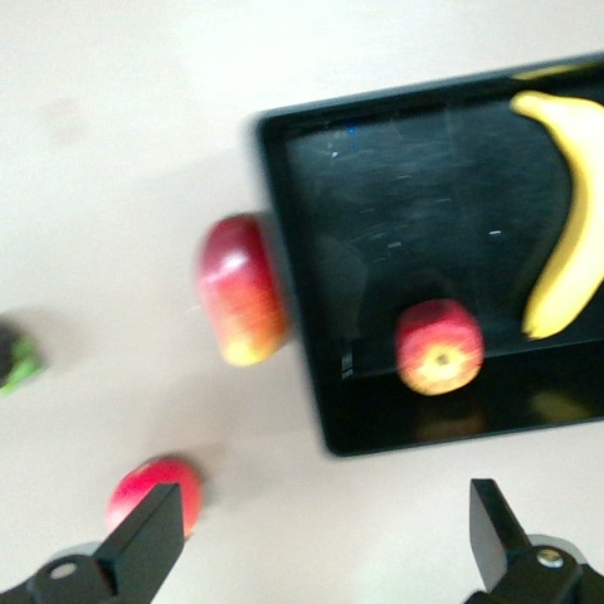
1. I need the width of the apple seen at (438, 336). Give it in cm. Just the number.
6.9
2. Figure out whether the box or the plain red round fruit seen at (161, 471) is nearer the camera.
box
